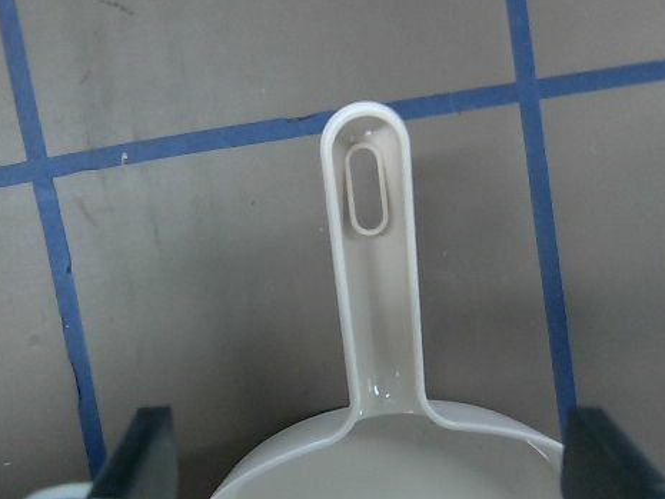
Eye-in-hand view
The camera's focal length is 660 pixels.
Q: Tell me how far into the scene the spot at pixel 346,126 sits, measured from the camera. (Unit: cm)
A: about 32.0 cm
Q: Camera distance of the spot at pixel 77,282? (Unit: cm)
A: about 31.9 cm
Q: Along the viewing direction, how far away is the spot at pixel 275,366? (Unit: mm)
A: about 324 mm
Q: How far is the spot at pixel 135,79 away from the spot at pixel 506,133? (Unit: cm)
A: about 18.0 cm
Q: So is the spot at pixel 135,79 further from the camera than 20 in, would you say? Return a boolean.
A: false
